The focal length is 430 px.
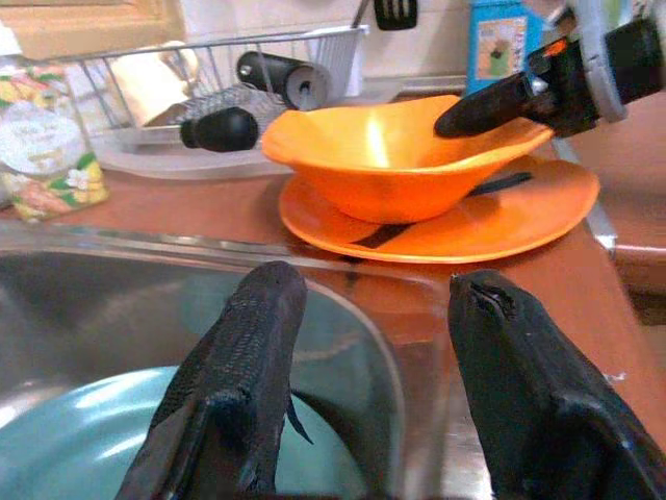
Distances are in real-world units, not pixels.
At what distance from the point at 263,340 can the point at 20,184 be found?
0.38 metres

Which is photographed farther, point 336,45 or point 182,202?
point 336,45

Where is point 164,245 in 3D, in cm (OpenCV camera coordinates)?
(-12.3, -0.6, 29.9)

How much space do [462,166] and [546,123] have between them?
0.11 meters

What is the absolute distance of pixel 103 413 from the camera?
276mm

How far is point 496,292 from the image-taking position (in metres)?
0.09

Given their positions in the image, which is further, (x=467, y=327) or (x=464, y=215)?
(x=464, y=215)

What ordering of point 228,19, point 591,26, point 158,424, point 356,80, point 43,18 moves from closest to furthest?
point 158,424
point 591,26
point 43,18
point 356,80
point 228,19

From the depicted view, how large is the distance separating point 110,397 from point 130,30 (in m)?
0.54

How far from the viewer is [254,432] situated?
0.208 feet

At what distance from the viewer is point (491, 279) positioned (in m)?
0.09

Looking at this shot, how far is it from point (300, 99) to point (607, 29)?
0.36 meters

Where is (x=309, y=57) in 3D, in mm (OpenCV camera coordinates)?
(-40, -282, 603)

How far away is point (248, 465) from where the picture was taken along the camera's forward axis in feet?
0.21

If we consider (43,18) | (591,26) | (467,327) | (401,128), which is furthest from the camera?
(43,18)

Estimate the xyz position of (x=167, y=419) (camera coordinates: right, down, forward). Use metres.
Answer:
(-0.025, 0.024, 0.061)

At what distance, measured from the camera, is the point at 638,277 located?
27.4cm

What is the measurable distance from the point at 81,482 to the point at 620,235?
0.37m

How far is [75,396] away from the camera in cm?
27.2

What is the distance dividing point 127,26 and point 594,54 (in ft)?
1.98

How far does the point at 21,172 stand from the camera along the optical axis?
343 millimetres

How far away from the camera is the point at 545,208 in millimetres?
291

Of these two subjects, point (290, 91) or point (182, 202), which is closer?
point (182, 202)
